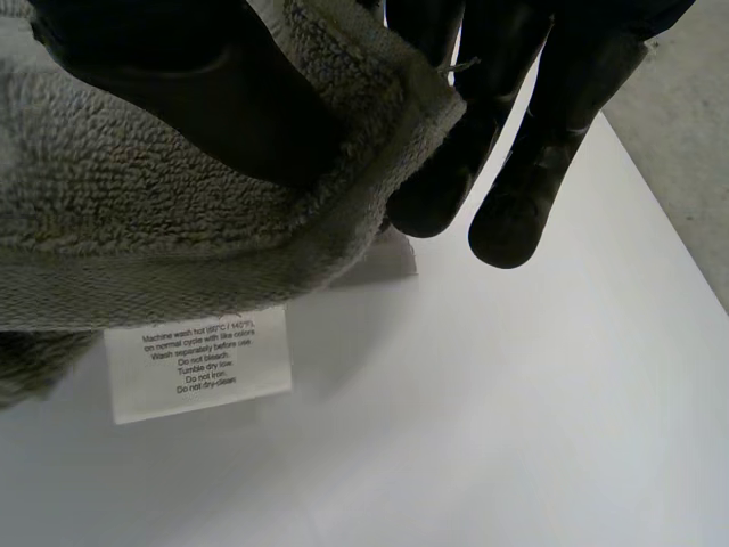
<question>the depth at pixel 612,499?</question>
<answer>0.301 m</answer>
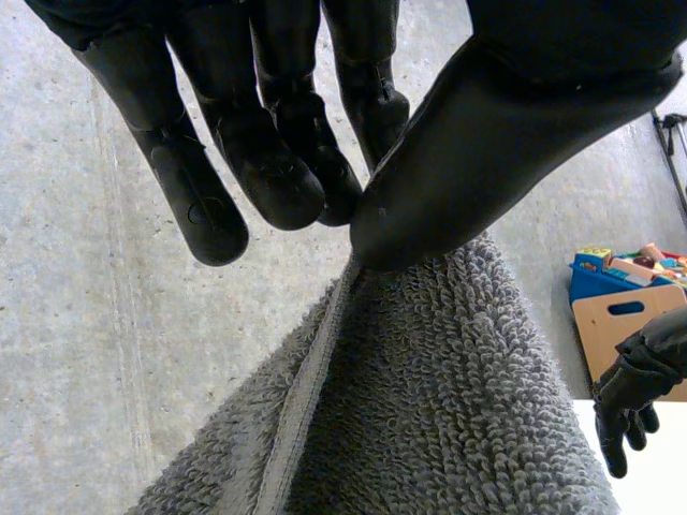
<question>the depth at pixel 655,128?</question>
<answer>1.983 m</answer>
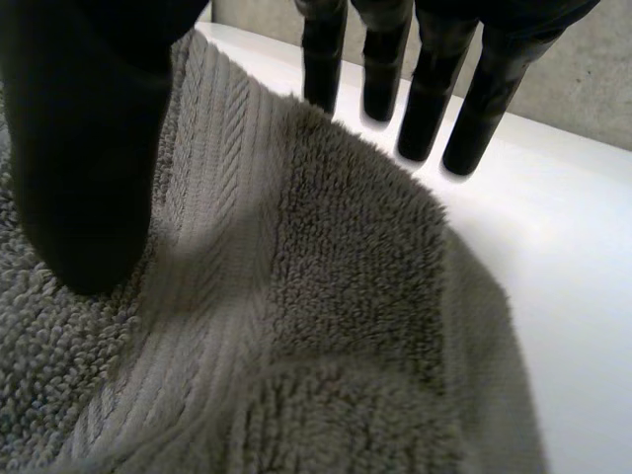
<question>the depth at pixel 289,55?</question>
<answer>0.594 m</answer>
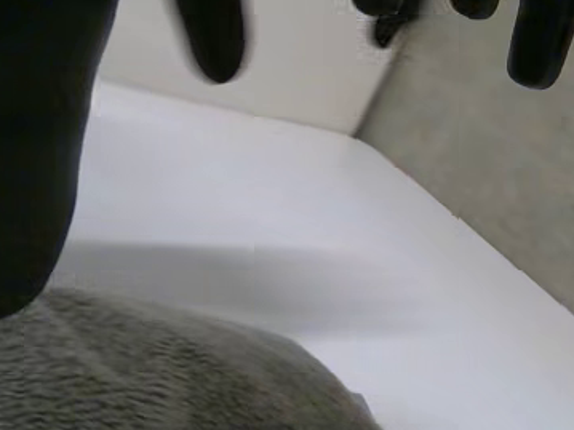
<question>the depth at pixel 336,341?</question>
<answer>0.435 m</answer>
